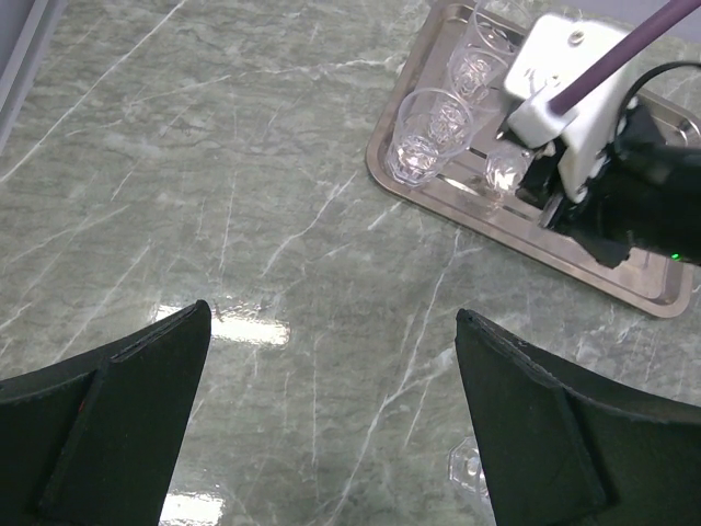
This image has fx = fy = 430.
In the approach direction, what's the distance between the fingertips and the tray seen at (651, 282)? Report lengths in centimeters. 18.1 cm
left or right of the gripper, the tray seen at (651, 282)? right
